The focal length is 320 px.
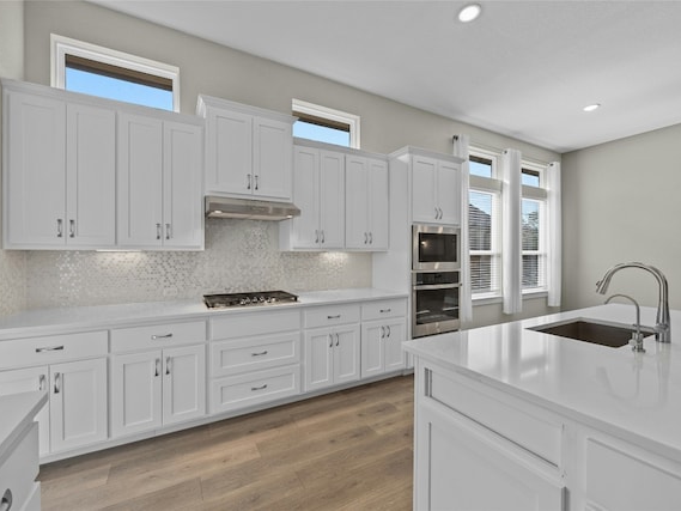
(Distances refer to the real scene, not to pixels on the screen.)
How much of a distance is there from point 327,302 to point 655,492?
2324mm

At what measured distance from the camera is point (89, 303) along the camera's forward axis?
2467 mm

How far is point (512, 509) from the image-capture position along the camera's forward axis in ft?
3.50

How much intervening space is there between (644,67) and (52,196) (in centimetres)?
556

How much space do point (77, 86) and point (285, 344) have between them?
273 cm

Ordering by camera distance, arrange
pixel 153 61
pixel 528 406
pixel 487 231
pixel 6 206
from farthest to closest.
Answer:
pixel 487 231, pixel 153 61, pixel 6 206, pixel 528 406

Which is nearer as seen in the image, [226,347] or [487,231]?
[226,347]

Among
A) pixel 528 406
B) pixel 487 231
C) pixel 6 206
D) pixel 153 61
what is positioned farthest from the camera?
pixel 487 231

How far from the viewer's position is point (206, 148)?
2.61m

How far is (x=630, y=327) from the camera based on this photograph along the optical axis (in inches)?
68.4

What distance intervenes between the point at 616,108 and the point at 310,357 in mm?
5096

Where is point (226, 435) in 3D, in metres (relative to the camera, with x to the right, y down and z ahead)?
(-0.86, 1.36, 2.36)

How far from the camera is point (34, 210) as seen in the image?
2050 millimetres

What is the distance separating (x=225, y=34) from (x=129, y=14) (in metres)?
0.77

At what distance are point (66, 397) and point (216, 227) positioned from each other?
1.65m

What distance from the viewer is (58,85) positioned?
2409mm

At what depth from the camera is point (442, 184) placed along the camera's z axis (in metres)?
3.87

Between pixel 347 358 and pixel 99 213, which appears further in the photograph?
pixel 347 358

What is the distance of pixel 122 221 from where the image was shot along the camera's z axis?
232 centimetres

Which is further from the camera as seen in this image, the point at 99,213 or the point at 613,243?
the point at 613,243

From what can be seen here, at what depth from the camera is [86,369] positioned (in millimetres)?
1994

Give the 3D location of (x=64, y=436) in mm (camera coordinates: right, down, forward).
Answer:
(-1758, 1148, 1940)

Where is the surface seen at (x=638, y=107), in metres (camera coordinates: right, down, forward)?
(3.90, -1.94, 4.34)
